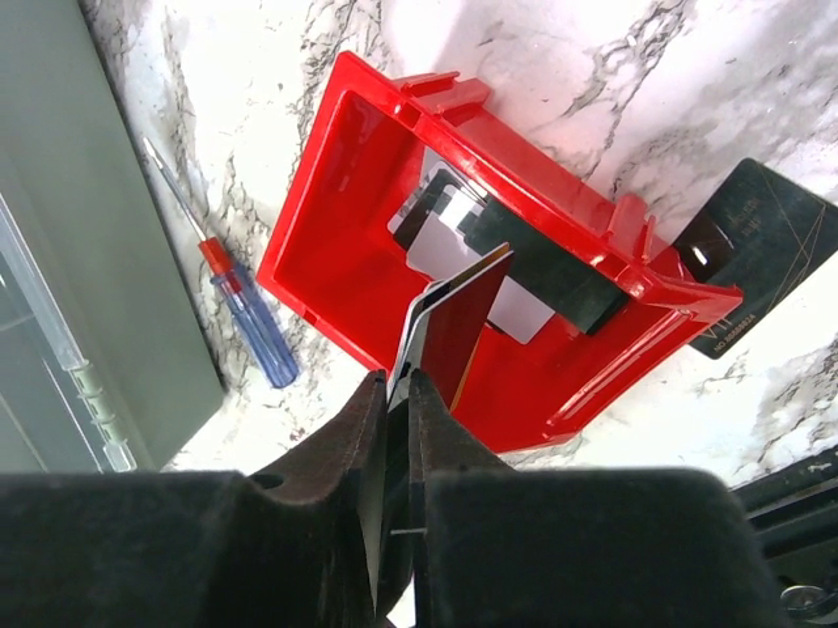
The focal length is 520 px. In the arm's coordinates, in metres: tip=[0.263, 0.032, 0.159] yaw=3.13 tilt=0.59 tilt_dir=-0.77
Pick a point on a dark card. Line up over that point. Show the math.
Dark card: pixel (764, 232)
Going straight down, the gripper lands at: (432, 352)
Gap right in the picture ~ 0.100 m
Gap up in the picture ~ 0.014 m
Picture right, in the arm's axes = (cos(yaw), sin(yaw)) = (cos(3.13), sin(3.13)) = (-1.000, 0.012)
Picture up, in the arm's axes = (-sin(yaw), cos(yaw)) = (-0.012, -1.000)
Move = gap right * picture right + gap up * picture up = 0.100 * (-1.000, 0.012) + 0.014 * (-0.012, -1.000) = (-0.100, -0.013) m
Goal = tip + move = (0.263, 0.032) + (-0.100, -0.013) = (0.163, 0.019) m
Length of the move = sqrt((-0.100)**2 + (-0.013)**2) = 0.101 m
Lined up before moving (within 0.02 m)? 0.101 >= 0.02, so no
